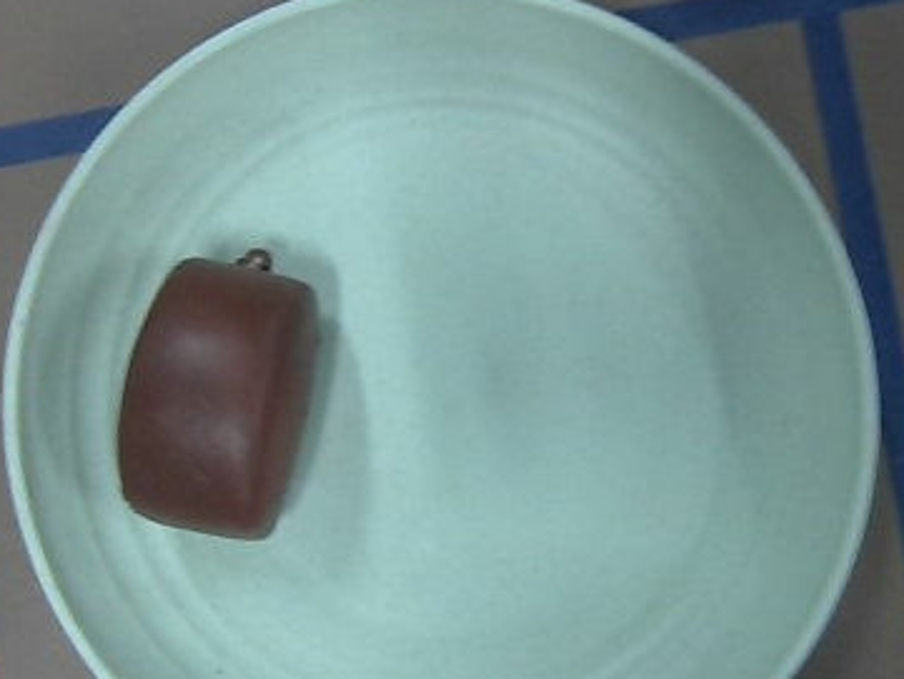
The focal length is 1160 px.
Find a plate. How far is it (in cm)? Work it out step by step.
Location: (562, 547)
Edge pixels: (6, 412), (875, 412)
Size in pixels = 875 − 6 = 869 px
Actual size ≈ 19.8 cm
Depth = focal length × actual size / size in pixels = 1160 × 19.8 / 869 = 26.4 cm
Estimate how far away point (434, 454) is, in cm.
28.7
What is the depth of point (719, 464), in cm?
28.5
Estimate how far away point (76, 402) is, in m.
0.275
